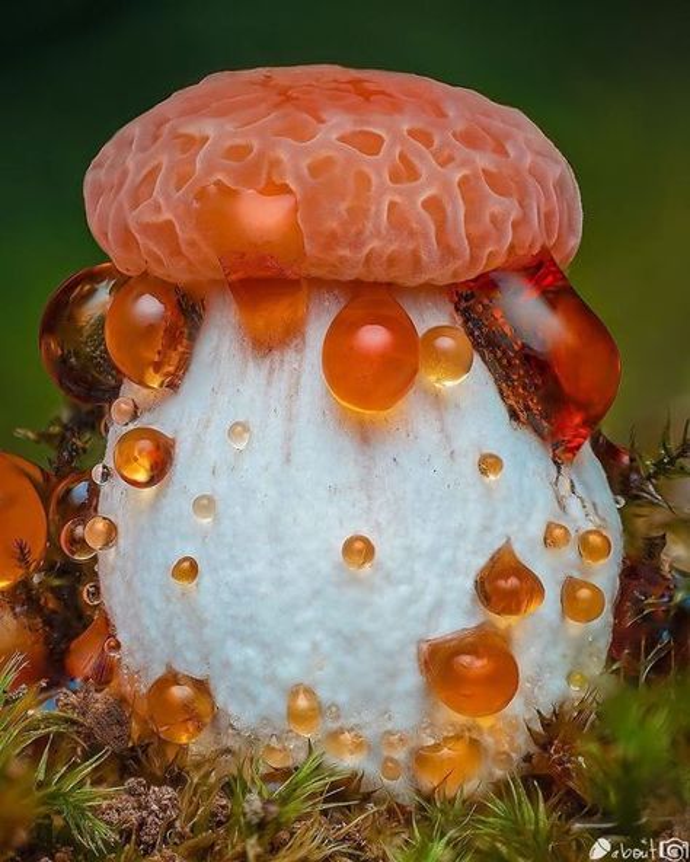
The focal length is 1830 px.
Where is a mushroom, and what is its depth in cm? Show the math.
Location: (353, 421)
Endpoints: (306, 72), (399, 788)
Apparent size = √((399 − 306)² + (788 − 72)²) = 722 px
Physical size ≈ 2.9 cm
Depth = focal length × physical size / apparent size = 1830 × 2.9 / 722 = 7.4 cm
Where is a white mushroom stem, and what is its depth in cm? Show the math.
Location: (304, 529)
Endpoints: (104, 494), (615, 590)
Apparent size = √((615 − 104)² + (590 − 494)²) = 520 px
Physical size ≈ 2.1 cm
Depth = focal length × physical size / apparent size = 1830 × 2.1 / 520 = 7.4 cm
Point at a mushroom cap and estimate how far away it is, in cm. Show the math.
Location: (329, 184)
Endpoints: (85, 184), (574, 184)
Apparent size = 574 − 85 = 489 px
Physical size ≈ 1.9 cm
Depth = focal length × physical size / apparent size = 1830 × 1.9 / 489 = 7.1 cm
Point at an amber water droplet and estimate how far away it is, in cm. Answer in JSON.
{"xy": [542, 351], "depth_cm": 7.4}
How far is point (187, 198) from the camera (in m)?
0.071
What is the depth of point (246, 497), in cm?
7.3
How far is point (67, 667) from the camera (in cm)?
8.0
